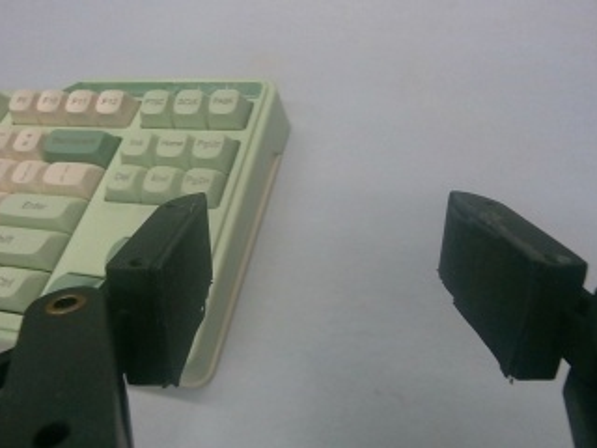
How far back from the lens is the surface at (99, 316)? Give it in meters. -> The camera is 0.065 meters from the surface at (99, 316).
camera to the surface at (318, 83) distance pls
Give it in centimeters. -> About 26.1 centimeters.
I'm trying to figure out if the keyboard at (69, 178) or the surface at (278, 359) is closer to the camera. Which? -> The surface at (278, 359) is closer to the camera.
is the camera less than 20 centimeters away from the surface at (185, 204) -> Yes
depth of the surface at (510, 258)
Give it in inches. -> Somewhere near 3.0 inches.
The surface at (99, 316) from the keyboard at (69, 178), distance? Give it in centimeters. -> About 15.1 centimeters.
